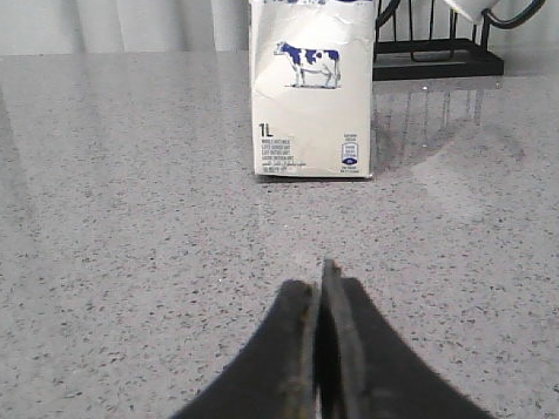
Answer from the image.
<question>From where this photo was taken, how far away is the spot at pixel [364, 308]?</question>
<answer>10.4 cm</answer>
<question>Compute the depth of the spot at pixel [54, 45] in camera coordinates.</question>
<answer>78.3 cm</answer>
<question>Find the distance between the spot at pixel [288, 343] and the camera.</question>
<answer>9.1 cm</answer>
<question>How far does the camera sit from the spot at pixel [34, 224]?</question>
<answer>34.2 cm</answer>
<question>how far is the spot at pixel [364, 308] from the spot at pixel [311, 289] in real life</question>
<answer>1.3 cm</answer>
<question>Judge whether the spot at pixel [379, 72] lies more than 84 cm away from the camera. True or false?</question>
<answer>false</answer>
